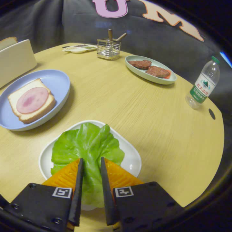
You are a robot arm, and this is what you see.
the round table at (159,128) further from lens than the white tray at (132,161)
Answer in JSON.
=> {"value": true}
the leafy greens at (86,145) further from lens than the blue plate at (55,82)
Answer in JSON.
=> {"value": false}
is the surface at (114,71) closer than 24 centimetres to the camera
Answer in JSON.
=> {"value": false}
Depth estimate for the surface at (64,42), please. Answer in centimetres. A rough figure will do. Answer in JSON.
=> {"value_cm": 66}
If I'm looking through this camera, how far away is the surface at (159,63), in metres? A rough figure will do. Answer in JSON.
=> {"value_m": 0.40}
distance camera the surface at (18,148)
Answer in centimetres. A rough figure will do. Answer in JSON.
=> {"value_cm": 13}
